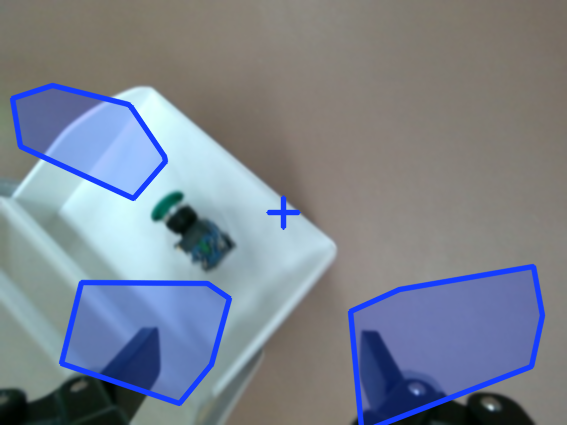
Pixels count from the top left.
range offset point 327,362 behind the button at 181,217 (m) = 0.071
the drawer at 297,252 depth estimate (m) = 0.328
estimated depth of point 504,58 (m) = 0.373
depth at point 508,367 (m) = 0.358
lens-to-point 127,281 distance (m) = 0.357
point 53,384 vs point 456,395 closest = point 53,384
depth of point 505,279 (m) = 0.362
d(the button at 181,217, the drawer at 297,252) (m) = 0.114
